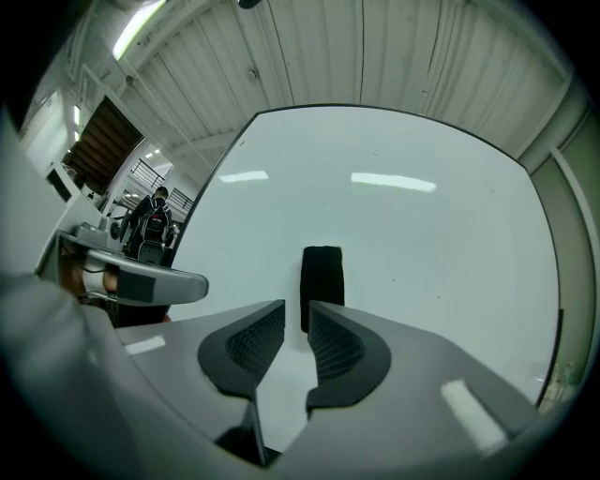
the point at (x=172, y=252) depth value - 10 in.
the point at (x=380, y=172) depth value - 9 in.
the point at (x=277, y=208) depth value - 9 in.
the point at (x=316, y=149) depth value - 11 in.
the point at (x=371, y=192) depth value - 8 in.
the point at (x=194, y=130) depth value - 65 in.
